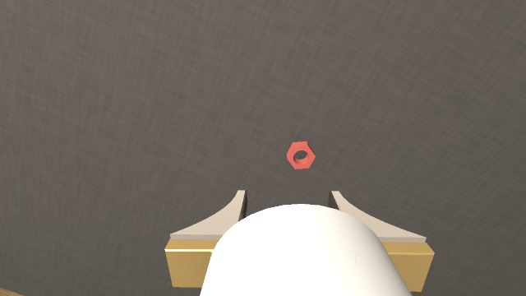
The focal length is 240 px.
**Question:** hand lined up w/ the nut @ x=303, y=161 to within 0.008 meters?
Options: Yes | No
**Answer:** No

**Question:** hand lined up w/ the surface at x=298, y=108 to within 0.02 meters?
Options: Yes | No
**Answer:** No

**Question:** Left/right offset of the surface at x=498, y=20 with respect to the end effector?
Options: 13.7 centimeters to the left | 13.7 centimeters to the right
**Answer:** 13.7 centimeters to the right

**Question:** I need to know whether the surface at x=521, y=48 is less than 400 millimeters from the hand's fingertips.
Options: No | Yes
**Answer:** Yes

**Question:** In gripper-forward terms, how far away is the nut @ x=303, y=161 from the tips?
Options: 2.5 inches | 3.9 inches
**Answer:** 2.5 inches

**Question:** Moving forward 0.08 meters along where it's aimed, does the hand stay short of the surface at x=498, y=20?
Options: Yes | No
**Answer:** No

